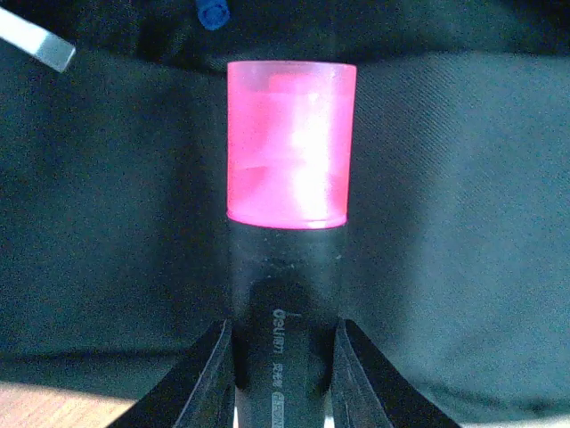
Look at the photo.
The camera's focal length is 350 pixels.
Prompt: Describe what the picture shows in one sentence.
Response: A black gripper is at a dark cylindrical object with a translucent pink top, over dark fabric, with parts of a blue item and a pale strip at the top edge.

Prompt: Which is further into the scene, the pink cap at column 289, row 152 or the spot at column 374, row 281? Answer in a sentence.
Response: I think the spot at column 374, row 281.

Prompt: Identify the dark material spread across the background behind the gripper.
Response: It is a piece of dark fabric.

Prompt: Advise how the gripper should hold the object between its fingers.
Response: Grip it gently around its dark body, keeping clear of the pink end.

